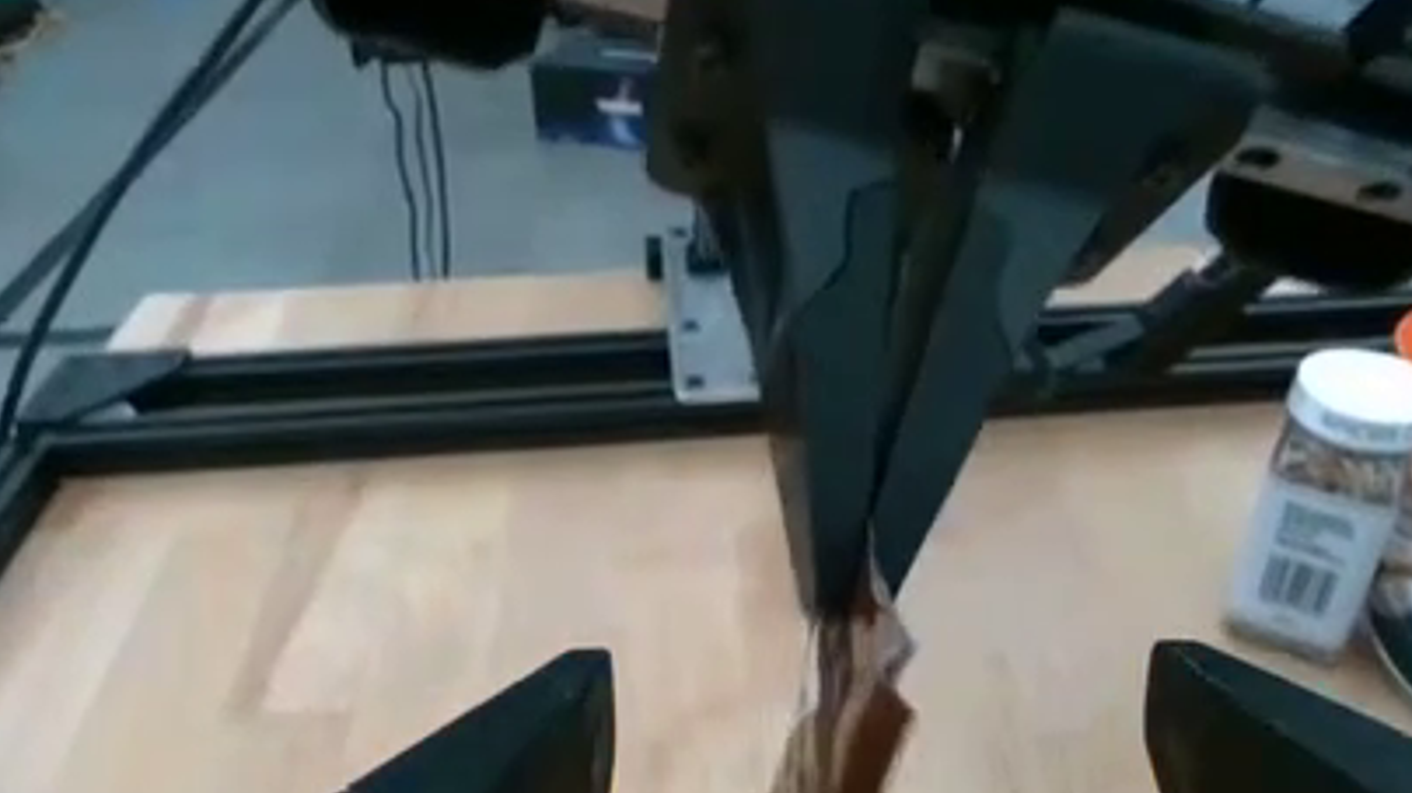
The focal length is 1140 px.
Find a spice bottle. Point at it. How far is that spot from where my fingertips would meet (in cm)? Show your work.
Where the fingertips would meet: at (872, 681), depth: about 11.0 cm
Spice bottle: at (1368, 396), depth: about 36.6 cm
Forward = object depth - fingertip depth = 36.6 - 11.0 = 25.6 cm
Right of the fingertips: about 18.5 cm
Down from the fingertips: about -4.7 cm
Distance = sqrt(forward^2 + right^2 + down^2) = sqrt(25.6^2 + 18.5^2 + (-4.7)^2) = 31.9 cm
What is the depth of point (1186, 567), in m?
0.46
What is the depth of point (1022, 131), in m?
0.14
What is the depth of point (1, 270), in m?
2.59
